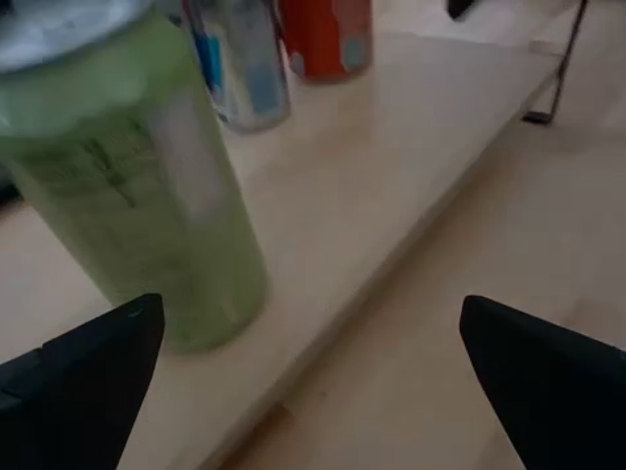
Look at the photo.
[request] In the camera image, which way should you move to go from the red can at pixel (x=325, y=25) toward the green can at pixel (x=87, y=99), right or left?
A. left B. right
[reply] A. left
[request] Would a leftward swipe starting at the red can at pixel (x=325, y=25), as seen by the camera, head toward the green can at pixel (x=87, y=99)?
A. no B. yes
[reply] B. yes
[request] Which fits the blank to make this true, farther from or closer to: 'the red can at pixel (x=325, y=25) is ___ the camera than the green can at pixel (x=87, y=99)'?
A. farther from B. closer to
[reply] A. farther from
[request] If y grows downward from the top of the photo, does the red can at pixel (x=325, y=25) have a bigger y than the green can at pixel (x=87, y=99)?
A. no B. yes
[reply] A. no
